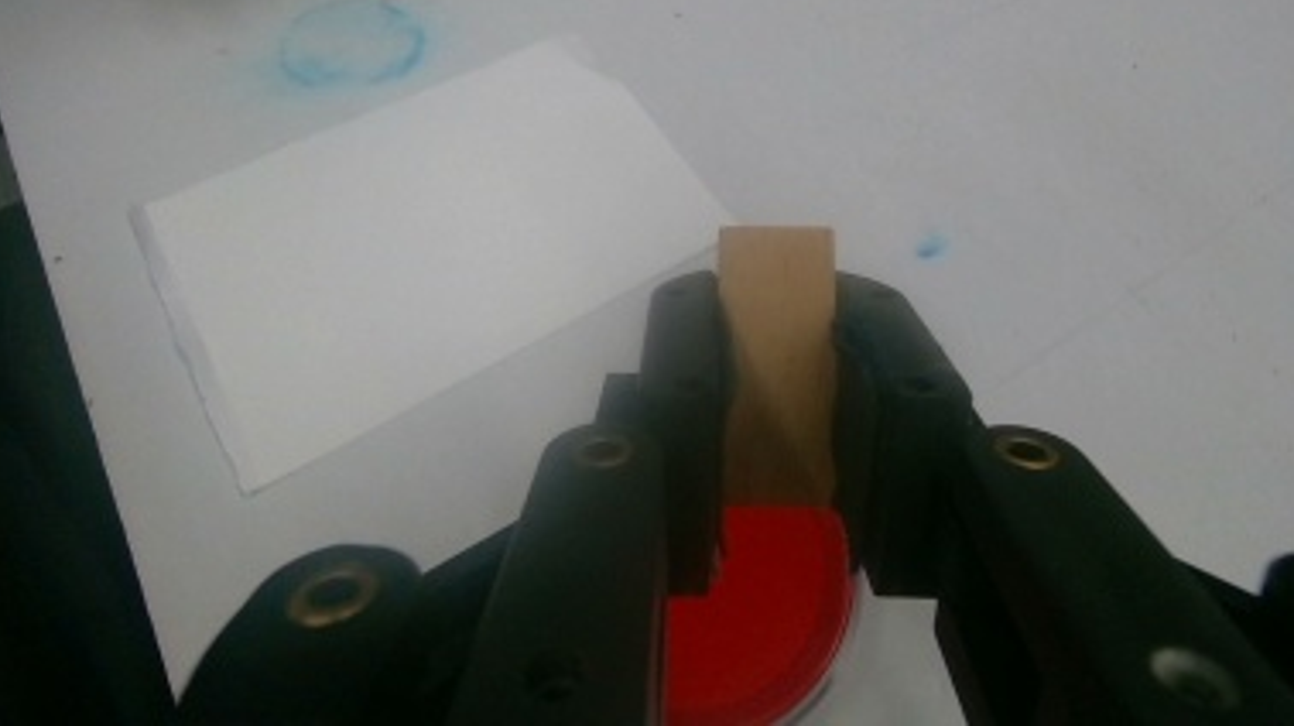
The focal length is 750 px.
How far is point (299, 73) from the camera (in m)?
0.249
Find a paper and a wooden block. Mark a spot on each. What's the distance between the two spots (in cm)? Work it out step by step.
Paper: pixel (412, 241), depth ≈ 22.0 cm
Wooden block: pixel (775, 258), depth ≈ 9.7 cm
Difference across the image ≈ 9.8 cm
Depth difference = 22.0 - 9.7 = 12.3 cm
Straight-line distance = √(difference across the image² + depth difference²) = √(9.8² + 12.3²) = 15.7 cm
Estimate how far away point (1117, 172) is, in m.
0.255
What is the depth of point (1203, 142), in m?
0.266
